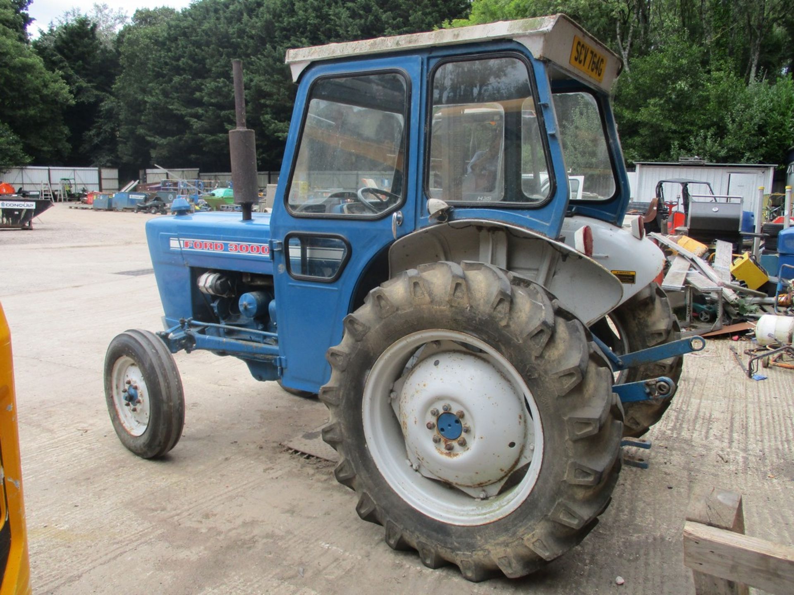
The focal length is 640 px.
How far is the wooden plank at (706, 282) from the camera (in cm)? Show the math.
Endpoints: (689, 271), (720, 291)
Physical span ≈ 43.7 cm
Span in pixels = √((720 - 689)² + (291 - 271)²) = 37 px
Depth = focal length · physical span / span in pixels = 640 · 43.7 / 37 = 755.9 cm
